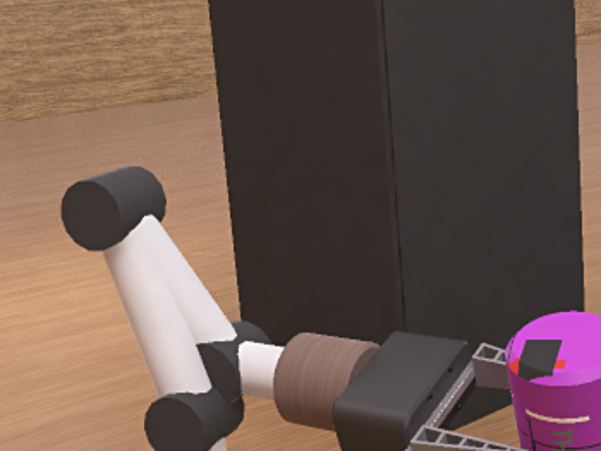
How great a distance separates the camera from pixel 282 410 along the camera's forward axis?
0.873 m

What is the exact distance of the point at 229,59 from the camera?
1.258m

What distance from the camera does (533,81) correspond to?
3.941 feet

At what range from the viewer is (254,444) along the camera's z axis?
3.942 ft

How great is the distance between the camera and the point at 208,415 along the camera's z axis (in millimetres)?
888

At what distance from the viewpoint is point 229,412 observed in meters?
0.911

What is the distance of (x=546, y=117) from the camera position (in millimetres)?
1222

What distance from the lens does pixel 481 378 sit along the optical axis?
851mm
